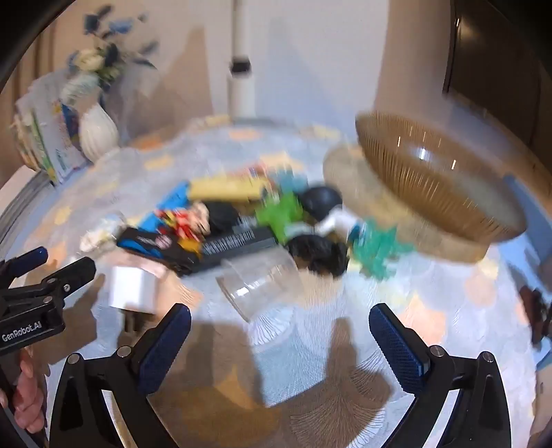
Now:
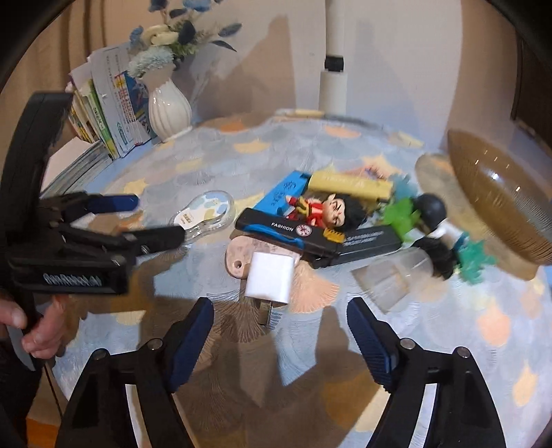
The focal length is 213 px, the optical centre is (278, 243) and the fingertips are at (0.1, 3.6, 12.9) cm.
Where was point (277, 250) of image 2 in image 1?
[147, 263]
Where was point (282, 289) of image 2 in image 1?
[137, 299]
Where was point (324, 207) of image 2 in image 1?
[189, 216]
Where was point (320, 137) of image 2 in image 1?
[221, 143]
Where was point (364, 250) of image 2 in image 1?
[230, 256]
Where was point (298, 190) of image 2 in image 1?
[182, 201]
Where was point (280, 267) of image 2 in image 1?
[134, 279]
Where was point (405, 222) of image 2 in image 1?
[281, 220]
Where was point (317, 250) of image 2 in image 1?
[174, 260]
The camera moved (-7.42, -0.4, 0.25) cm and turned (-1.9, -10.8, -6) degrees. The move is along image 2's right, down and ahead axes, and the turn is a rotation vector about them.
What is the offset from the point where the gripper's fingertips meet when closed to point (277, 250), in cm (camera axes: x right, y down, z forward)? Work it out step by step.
Match in image 1: (147, 263)
Lens distortion: too large to triangulate
Depth by eye ~ 15.4 cm
Right of the camera = (x - centre x) * depth / focal length = (277 - 278) * 15.4 / 213 = -0.1 cm
Down from the camera = (y - centre y) * depth / focal length = (250 - 243) * 15.4 / 213 = 0.5 cm
From the fingertips = (right, down, depth) - fingertips = (-0.1, 0.5, 15.4) - (0.1, 3.6, 12.9) = (-0.2, -3.1, 2.5) cm
Between the fingers? no
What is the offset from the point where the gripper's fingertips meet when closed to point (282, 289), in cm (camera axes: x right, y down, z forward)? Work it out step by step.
Match in image 1: (137, 299)
Lens distortion: too large to triangulate
Depth by eye ~ 12.1 cm
Right of the camera = (x - centre x) * depth / focal length = (282 - 278) * 12.1 / 213 = 0.2 cm
Down from the camera = (y - centre y) * depth / focal length = (289 - 243) * 12.1 / 213 = 2.6 cm
From the fingertips = (right, down, depth) - fingertips = (0.2, 2.6, 12.1) - (0.1, 3.6, 12.9) = (0.1, -1.0, -0.8) cm
Between the fingers? maybe
